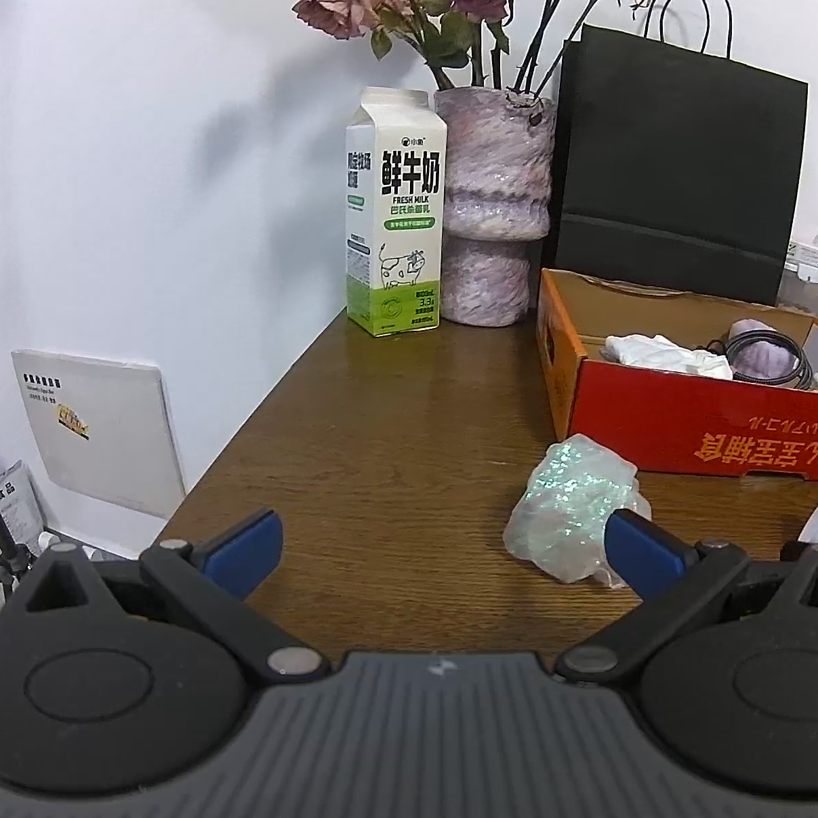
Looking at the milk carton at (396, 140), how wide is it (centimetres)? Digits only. 9.1
